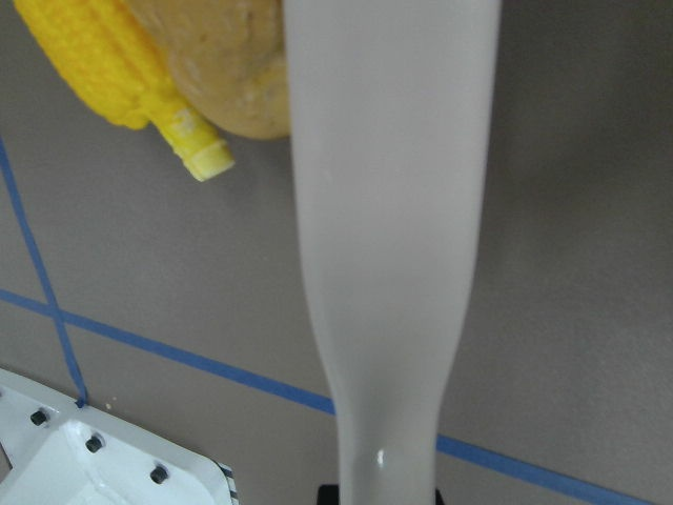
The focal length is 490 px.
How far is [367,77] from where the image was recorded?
3.46 inches

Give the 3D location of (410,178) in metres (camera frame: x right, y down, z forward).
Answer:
(0.014, -0.014, 0.093)

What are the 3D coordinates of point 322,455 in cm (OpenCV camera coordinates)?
(-0.8, 10.9, 25.9)

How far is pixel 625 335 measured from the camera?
16.0 centimetres

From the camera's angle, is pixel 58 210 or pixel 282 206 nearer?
pixel 282 206

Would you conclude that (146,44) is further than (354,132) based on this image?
Yes

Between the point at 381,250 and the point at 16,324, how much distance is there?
0.360 metres

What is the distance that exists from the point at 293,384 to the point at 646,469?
15.2 centimetres

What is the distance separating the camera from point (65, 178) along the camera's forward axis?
0.258 m

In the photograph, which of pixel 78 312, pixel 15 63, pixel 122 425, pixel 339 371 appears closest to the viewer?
pixel 339 371

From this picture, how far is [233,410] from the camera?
27.8cm

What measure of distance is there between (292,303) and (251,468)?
135mm

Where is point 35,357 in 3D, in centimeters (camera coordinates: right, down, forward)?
(-22.7, 8.0, 36.5)

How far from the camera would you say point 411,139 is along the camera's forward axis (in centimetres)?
9.1

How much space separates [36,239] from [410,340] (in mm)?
278

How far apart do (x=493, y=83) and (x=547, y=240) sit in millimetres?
53

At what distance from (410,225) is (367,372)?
0.035 meters

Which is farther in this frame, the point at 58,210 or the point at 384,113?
the point at 58,210

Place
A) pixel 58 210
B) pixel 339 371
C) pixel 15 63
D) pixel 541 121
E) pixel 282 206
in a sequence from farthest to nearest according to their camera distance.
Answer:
pixel 58 210
pixel 15 63
pixel 282 206
pixel 541 121
pixel 339 371

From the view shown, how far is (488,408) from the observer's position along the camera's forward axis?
19.8 cm

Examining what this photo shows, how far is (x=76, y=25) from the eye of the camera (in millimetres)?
153

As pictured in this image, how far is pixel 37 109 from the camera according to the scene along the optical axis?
244 mm

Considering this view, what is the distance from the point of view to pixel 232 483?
312 millimetres
